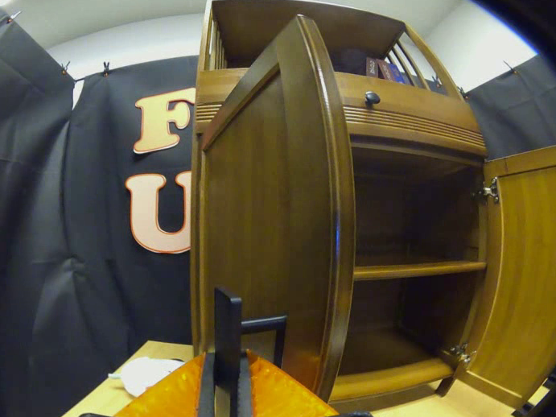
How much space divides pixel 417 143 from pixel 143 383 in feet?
2.519

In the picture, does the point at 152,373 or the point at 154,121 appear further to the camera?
the point at 154,121

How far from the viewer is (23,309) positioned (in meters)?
0.456

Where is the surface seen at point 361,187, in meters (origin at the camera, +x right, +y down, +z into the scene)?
(0.251, -0.073, 0.741)

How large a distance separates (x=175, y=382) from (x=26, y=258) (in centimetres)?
89.3

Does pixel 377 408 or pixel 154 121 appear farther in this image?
pixel 154 121

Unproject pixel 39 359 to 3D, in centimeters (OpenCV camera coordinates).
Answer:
(-79.6, 58.1, 43.8)

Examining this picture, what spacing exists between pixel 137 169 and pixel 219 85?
1.996ft

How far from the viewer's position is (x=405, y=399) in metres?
0.366

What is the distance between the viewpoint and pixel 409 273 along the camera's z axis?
1.228ft

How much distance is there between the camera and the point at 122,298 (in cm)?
82.9

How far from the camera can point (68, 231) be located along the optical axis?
737 mm

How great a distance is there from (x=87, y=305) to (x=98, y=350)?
232 mm

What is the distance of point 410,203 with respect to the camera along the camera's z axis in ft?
2.442

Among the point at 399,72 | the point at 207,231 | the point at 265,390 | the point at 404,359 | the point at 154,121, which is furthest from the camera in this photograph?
the point at 154,121

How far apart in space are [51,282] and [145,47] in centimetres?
136.4

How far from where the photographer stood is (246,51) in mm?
781

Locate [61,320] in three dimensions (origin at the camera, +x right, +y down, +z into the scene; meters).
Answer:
(-0.762, 0.449, 0.595)

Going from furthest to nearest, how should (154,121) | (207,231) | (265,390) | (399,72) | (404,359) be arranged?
(154,121) → (399,72) → (404,359) → (207,231) → (265,390)

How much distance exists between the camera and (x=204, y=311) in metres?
0.333

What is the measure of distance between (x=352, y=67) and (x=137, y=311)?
4.373 feet

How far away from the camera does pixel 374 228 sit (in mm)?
738

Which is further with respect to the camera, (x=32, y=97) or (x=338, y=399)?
(x=32, y=97)
